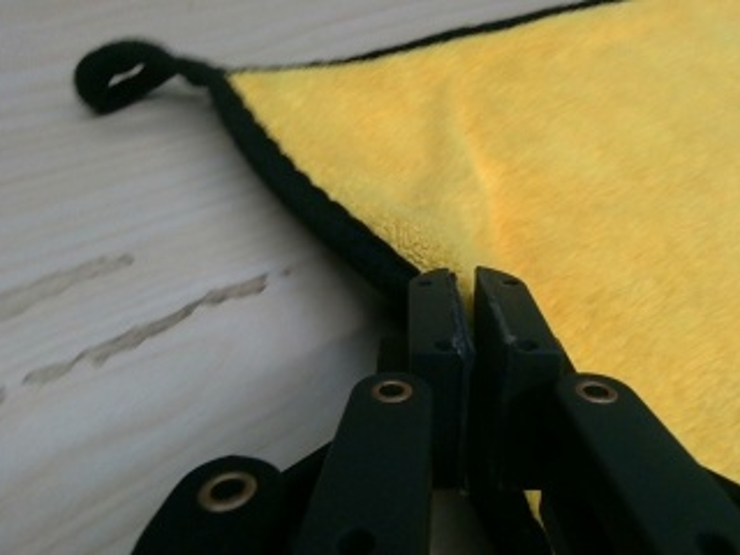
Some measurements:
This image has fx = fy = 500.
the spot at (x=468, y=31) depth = 22.1 centimetres.
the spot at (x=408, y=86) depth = 19.4 centimetres.
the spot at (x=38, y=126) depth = 17.0 centimetres.
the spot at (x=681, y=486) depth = 5.1 centimetres.
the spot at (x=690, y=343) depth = 14.2 centimetres.
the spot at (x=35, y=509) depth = 11.2 centimetres.
